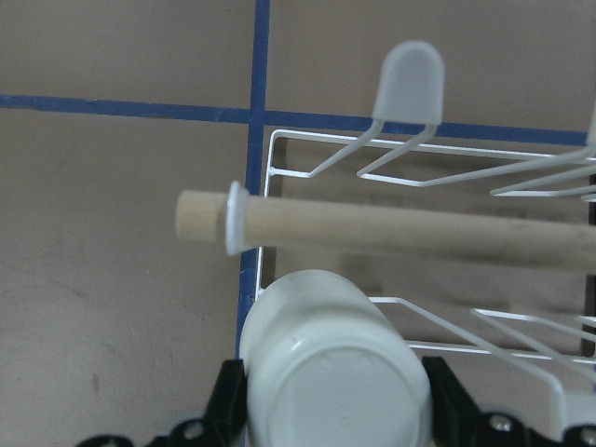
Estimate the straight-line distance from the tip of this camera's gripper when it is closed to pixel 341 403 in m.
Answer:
0.034

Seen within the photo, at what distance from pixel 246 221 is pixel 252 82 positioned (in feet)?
0.663

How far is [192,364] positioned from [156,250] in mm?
77

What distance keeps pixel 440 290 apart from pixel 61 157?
0.264 m

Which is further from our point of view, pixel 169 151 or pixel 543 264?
pixel 169 151

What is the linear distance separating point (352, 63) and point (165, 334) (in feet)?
0.713

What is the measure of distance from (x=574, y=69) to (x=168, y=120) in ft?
0.906

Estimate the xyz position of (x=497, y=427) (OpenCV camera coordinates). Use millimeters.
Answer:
(49, 52, 107)

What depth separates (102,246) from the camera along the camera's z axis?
281 millimetres

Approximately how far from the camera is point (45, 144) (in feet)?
0.929

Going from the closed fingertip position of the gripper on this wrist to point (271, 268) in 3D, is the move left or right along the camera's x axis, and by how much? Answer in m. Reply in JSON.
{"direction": "left", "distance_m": 0.032}

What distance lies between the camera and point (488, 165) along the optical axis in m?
0.286

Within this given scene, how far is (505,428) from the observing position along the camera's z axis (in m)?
0.106

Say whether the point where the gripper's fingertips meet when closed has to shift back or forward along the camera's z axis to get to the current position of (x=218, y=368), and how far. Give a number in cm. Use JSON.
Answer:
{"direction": "forward", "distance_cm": 11.8}

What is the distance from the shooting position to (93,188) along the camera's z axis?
282 millimetres

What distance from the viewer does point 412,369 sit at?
0.129m

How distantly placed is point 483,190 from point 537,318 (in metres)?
0.091

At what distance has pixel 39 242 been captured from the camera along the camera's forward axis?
0.919 feet

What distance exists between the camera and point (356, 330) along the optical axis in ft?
0.423

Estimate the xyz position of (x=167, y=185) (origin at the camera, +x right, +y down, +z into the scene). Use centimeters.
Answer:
(-9.0, -2.3, 28.3)

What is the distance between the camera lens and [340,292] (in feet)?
0.544

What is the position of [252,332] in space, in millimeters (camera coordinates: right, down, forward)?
(-19, 42, 162)

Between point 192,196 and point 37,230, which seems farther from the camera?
point 37,230

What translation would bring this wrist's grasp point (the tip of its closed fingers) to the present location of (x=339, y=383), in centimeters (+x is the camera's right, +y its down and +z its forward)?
(0.0, -1.2, -3.3)

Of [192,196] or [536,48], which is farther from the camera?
[536,48]
